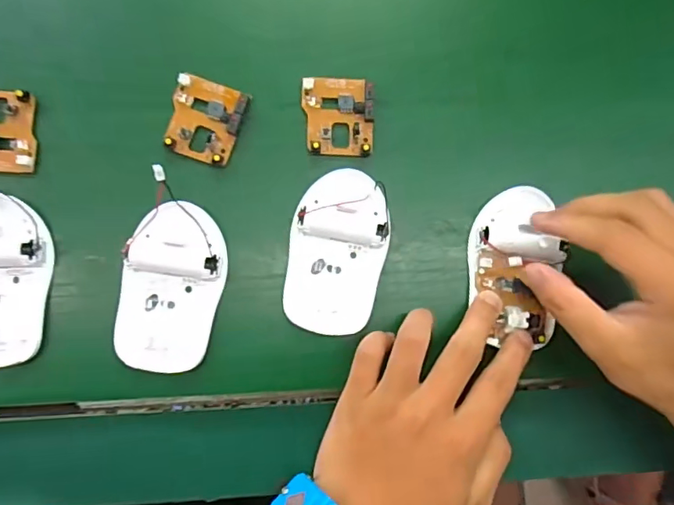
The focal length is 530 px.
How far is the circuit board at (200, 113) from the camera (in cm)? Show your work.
Endpoints: (215, 82), (190, 159)
Actual size ≈ 5.0 cm
Size in the image = sqrt((215 - 190)^2 + (159 - 82)^2) = 81 px
Distance from the camera = focal length * actual size / size in the image = 530 * 5.0 / 81 = 32.7 cm
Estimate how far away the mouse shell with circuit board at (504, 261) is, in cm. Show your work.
Endpoints: (506, 189), (499, 347)
Actual size ≈ 9.6 cm
Size in the image = sqrt((506 - 499)^2 + (347 - 189)^2) = 158 px
Distance from the camera = focal length * actual size / size in the image = 530 * 9.6 / 158 = 32.2 cm
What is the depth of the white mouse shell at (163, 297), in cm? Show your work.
Endpoints: (187, 201), (153, 372)
Actual size ≈ 10.2 cm
Size in the image = sqrt((187 - 153)^2 + (372 - 201)^2) = 174 px
Distance from the camera = focal length * actual size / size in the image = 530 * 10.2 / 174 = 31.1 cm
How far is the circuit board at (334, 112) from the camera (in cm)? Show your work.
Endpoints: (336, 77), (336, 156)
Actual size ≈ 4.9 cm
Size in the image = 156 - 77 = 79 px
Distance from the camera = focal length * actual size / size in the image = 530 * 4.9 / 79 = 32.9 cm
